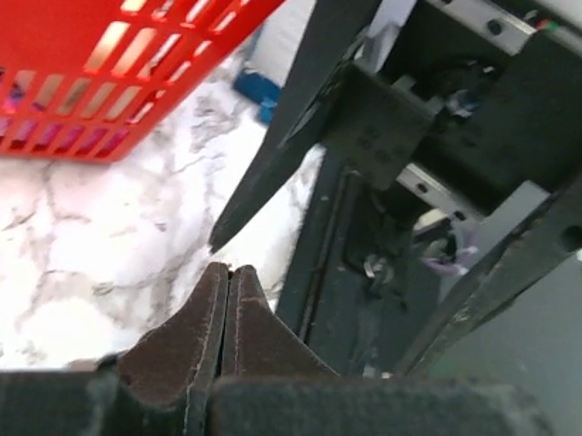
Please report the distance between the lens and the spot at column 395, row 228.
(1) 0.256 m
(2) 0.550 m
2
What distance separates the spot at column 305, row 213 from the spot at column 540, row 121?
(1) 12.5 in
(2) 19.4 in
1
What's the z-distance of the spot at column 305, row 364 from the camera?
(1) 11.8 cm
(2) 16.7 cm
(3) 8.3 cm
3
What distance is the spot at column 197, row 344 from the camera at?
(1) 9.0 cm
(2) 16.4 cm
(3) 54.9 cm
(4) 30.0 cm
1
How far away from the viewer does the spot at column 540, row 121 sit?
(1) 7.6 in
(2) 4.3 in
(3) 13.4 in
1
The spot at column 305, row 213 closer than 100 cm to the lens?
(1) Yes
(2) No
1
